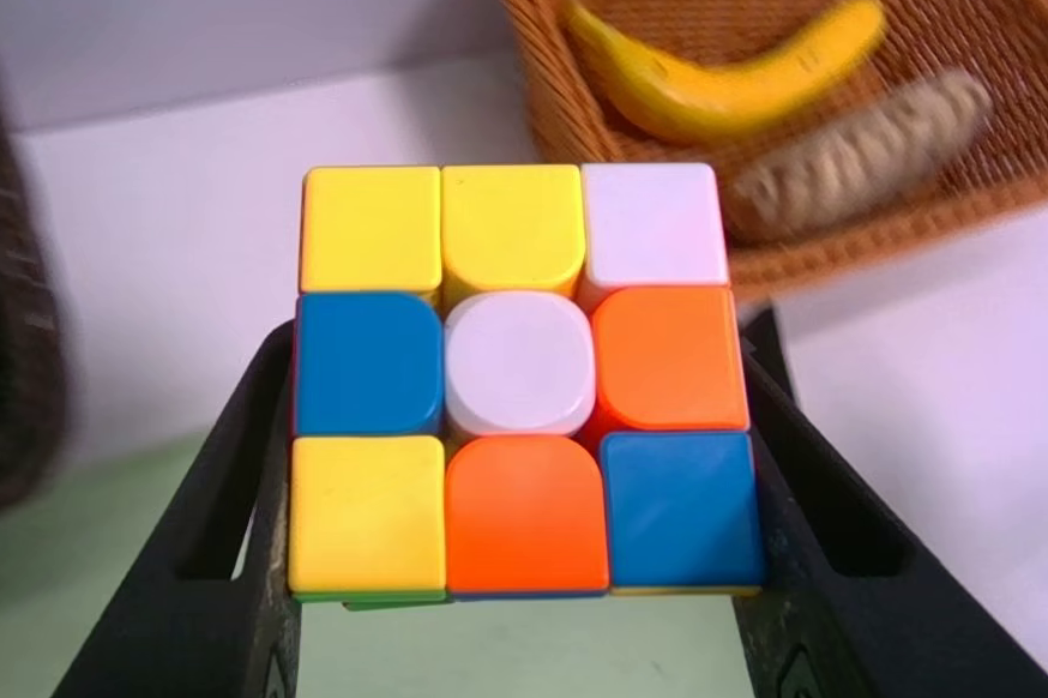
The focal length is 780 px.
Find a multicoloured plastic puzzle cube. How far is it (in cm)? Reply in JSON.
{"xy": [521, 365], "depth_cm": 9.8}
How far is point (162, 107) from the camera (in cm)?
37.5
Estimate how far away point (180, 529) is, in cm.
8.8
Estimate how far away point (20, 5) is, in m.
0.293
